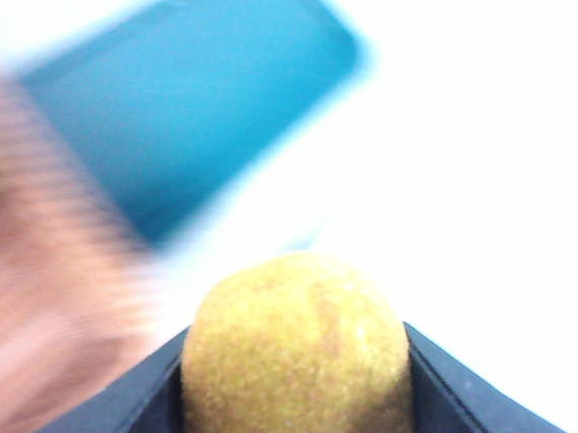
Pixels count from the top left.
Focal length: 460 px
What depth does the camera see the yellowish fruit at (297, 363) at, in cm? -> 8.8
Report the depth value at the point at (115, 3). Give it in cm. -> 35.4
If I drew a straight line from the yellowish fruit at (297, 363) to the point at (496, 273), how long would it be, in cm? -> 33.5
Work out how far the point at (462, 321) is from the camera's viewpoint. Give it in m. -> 0.360
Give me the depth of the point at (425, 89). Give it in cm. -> 40.4
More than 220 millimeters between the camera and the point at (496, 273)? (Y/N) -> Y
